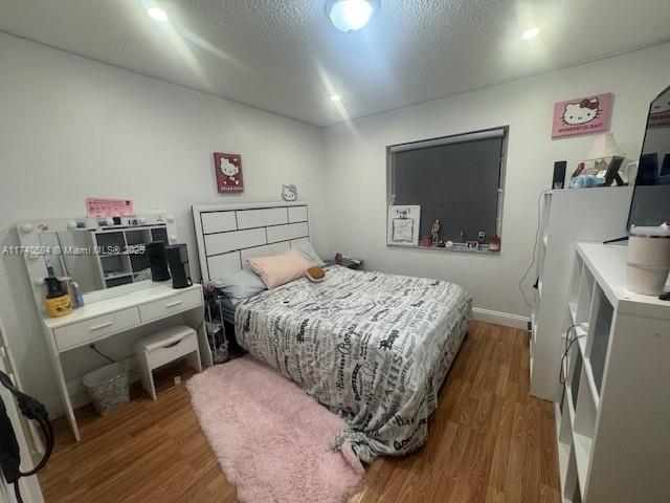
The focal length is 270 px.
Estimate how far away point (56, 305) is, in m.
1.707
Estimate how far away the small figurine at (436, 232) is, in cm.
325.8
